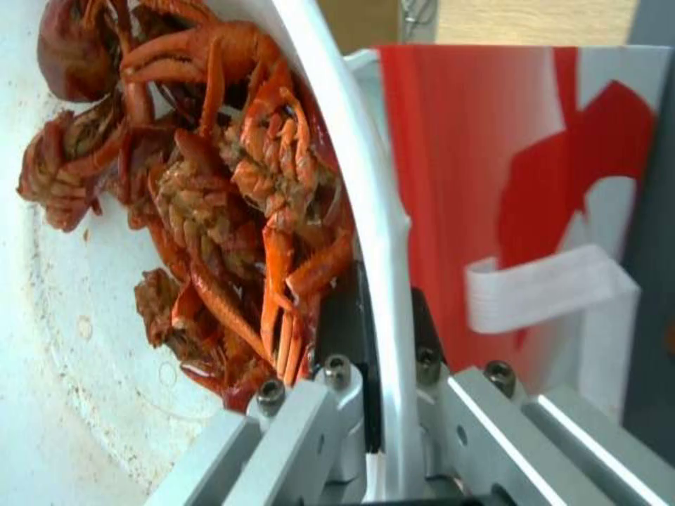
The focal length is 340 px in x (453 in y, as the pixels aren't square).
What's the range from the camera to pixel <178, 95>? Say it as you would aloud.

Fifteen centimetres

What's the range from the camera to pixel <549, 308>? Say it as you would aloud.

Eighteen centimetres

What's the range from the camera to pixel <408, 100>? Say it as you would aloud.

Eighteen centimetres

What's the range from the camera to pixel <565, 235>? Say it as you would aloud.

Twenty-five centimetres

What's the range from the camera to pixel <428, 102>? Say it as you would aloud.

Eighteen centimetres

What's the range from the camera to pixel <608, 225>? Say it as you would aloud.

Twenty-nine centimetres

